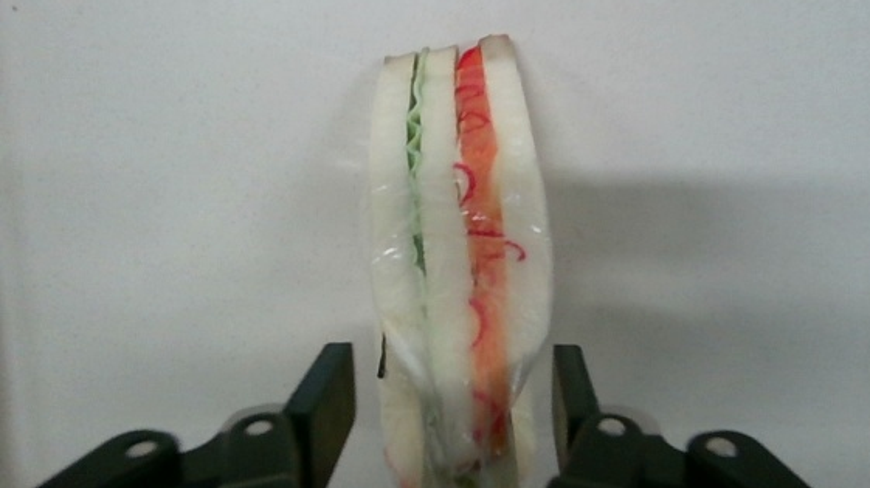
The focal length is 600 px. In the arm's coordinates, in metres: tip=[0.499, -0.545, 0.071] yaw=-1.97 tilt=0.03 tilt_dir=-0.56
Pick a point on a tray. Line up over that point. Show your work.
Tray: at (756, 54)
Going straight down, the gripper lands at: (455, 370)
Gap right in the picture ≈ 0.107 m
Gap up in the picture ≈ 0.088 m
Picture right, in the arm's axes = (cos(yaw), sin(yaw)) = (cos(-1.97), sin(-1.97)) = (-0.389, -0.921)
Picture up, in the arm's axes = (-sin(yaw), cos(yaw)) = (0.921, -0.389)
Move = gap right × picture right + gap up × picture up = 0.107 × (-0.389, -0.921) + 0.088 × (0.921, -0.389) = (0.039, -0.133) m
New position = tip + move = (0.499, -0.545) + (0.039, -0.133) = (0.538, -0.678) m
Length of the move = √(0.039² + (-0.133)²) = 0.139 m
Already lined up (within 0.02 m)? 0.139 ≥ 0.02, so no
